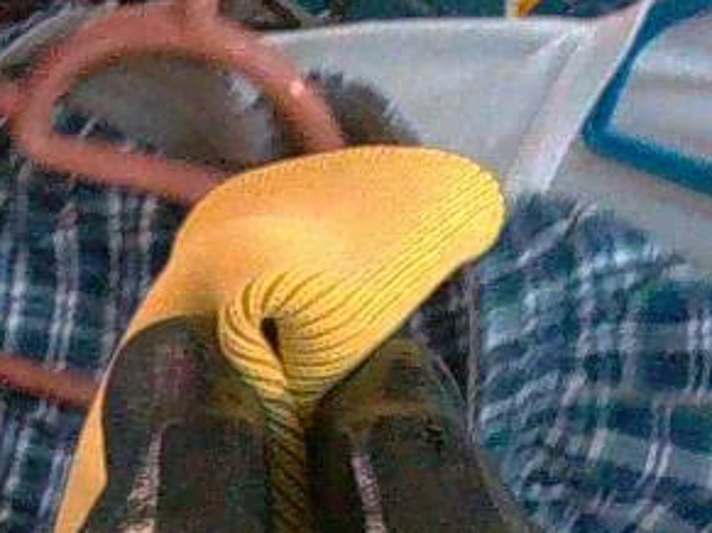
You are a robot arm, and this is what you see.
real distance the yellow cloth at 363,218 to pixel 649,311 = 14.0 cm
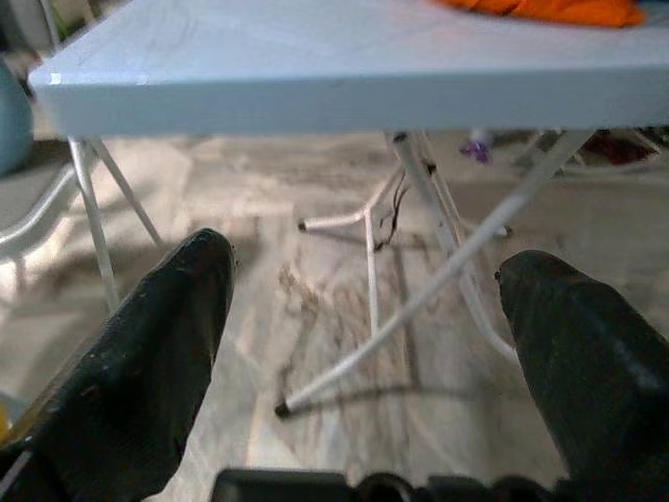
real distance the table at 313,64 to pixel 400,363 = 74.5 cm
